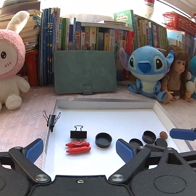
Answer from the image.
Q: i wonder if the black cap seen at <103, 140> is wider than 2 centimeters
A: Yes.
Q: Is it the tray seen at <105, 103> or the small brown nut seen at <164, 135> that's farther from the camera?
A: The tray.
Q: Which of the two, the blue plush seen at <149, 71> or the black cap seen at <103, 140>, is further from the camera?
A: The blue plush.
